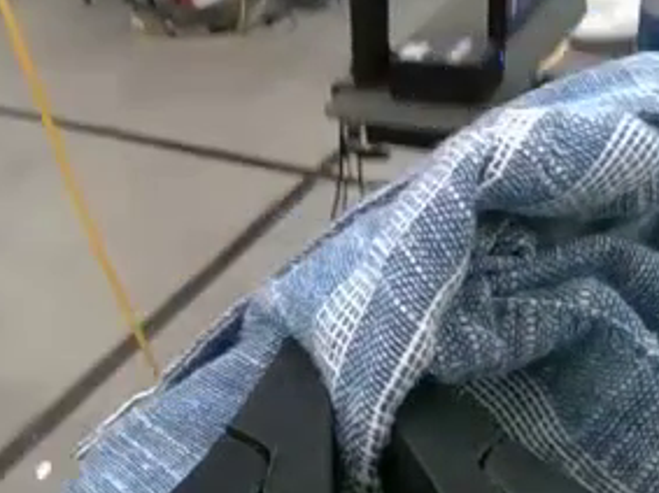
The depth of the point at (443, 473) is 0.07 meters.
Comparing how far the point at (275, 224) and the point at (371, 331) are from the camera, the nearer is the point at (371, 331).
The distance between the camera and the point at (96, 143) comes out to 3.41 meters.
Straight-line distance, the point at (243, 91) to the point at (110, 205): 1.16 meters.
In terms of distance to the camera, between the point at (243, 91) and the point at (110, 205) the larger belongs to the point at (243, 91).
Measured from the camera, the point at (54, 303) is 2.39 meters away.
